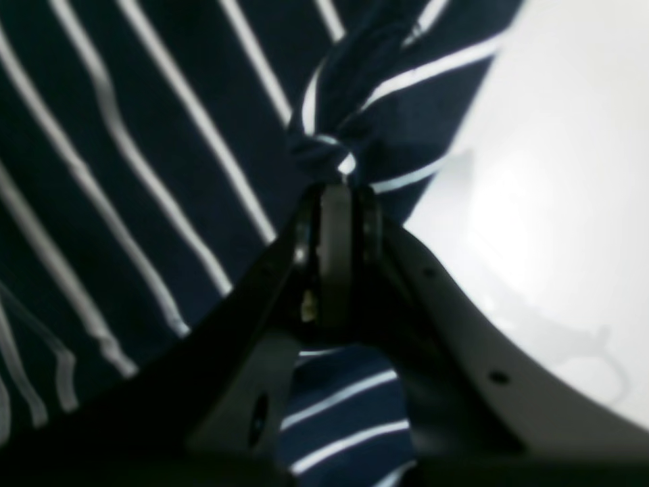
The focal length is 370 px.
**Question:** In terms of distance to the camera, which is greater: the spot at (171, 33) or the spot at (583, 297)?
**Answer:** The spot at (583, 297)

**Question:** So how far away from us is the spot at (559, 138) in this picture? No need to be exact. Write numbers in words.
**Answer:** Thirteen centimetres

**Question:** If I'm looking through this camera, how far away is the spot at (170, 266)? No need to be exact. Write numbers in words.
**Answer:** Fifteen centimetres

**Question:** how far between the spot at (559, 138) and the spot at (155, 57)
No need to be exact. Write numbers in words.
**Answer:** Fourteen centimetres

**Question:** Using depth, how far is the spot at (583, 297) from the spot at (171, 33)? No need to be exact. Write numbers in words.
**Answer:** Eighteen centimetres

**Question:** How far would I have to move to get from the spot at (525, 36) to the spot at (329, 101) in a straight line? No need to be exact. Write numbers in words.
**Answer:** Seven centimetres

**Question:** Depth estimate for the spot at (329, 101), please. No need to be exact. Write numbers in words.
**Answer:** Twelve centimetres

